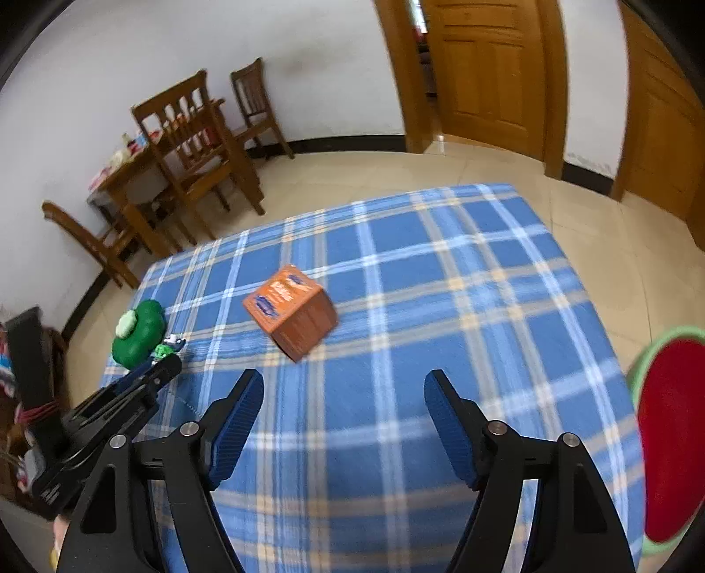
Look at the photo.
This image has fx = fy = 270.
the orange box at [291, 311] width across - 48 mm.
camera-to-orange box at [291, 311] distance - 174 mm.
